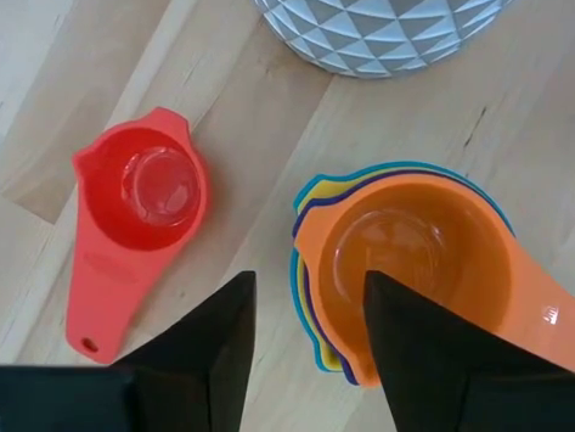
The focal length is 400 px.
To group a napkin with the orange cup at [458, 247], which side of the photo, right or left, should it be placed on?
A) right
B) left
A
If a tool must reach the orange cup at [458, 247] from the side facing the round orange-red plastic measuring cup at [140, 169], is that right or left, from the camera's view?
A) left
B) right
A
